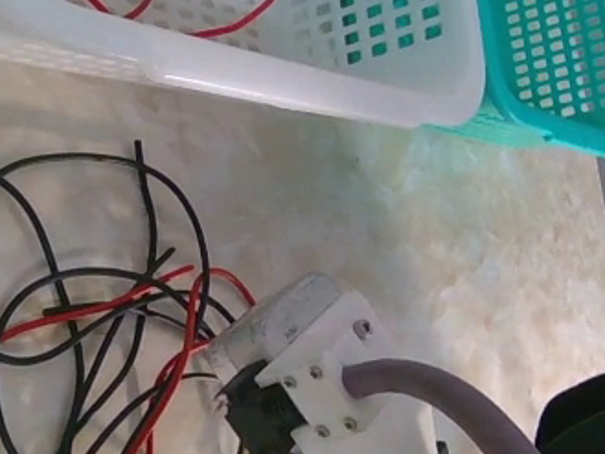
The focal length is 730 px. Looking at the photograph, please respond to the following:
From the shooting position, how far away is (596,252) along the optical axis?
0.702 meters

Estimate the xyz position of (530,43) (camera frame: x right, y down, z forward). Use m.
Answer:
(0.177, -0.145, 0.604)

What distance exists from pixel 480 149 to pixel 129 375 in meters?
0.362

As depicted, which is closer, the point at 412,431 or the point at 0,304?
the point at 412,431

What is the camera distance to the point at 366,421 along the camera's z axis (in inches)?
7.33

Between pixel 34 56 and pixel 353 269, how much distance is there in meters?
0.230

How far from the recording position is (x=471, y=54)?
0.358 m

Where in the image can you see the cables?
[56, 320]

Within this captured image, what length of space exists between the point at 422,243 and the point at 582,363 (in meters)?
0.235

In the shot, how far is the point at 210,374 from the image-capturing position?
0.338 m

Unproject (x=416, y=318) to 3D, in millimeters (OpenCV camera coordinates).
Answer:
(70, 58, 473)

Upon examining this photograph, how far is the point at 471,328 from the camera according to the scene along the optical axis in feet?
1.708

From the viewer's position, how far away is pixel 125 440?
0.298m

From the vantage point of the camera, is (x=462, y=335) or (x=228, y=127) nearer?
(x=228, y=127)

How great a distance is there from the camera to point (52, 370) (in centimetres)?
27.9

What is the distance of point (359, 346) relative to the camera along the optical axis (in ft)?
0.660

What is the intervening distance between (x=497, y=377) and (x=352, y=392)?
0.373 metres
